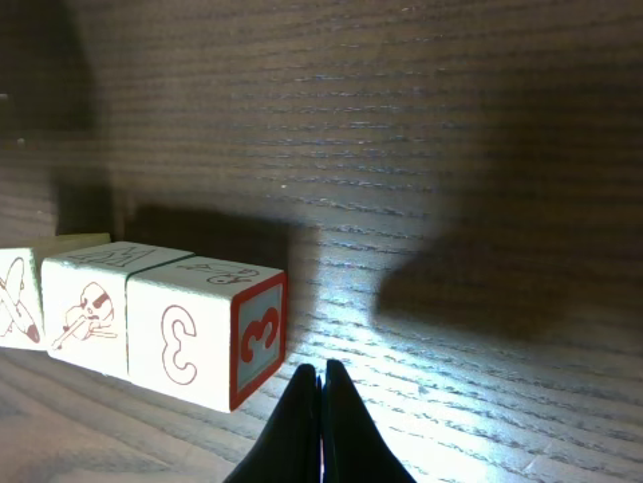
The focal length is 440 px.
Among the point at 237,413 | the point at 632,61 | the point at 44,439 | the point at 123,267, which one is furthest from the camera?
the point at 44,439

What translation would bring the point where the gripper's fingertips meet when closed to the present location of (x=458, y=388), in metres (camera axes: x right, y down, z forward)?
(0.037, 0.002, 0.014)

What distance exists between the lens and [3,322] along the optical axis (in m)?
0.12

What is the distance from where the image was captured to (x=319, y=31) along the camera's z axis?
108 mm

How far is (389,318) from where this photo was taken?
11.3cm

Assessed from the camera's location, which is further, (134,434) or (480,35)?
(134,434)

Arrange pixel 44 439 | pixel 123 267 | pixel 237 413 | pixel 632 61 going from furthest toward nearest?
pixel 44 439, pixel 237 413, pixel 123 267, pixel 632 61

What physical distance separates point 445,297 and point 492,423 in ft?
0.11

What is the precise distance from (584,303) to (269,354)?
0.08 metres

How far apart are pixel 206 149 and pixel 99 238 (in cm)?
4.8

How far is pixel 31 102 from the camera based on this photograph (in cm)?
14.8

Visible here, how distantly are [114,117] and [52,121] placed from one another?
1.11 inches

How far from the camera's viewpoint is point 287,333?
0.409 feet

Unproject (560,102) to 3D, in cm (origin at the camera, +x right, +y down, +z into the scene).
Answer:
(5.0, -2.9, 9.2)

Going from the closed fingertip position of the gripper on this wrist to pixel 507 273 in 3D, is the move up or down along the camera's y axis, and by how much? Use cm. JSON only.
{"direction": "up", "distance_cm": 2.7}

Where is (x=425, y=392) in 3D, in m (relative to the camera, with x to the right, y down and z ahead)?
(0.027, 0.039, 0.113)

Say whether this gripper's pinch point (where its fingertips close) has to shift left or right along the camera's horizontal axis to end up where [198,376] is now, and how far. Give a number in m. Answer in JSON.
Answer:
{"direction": "left", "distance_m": 0.026}

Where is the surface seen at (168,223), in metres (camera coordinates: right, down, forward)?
(-0.048, -0.006, 0.134)

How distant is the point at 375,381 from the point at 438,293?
30 mm

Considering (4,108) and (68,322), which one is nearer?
(68,322)

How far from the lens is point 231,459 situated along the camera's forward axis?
141mm

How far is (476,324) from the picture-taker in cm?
10.5

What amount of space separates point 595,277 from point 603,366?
2.0 cm

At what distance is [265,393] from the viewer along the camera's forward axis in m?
0.13

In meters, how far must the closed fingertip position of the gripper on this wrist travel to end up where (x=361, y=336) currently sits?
0.03

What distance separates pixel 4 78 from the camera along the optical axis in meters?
0.15
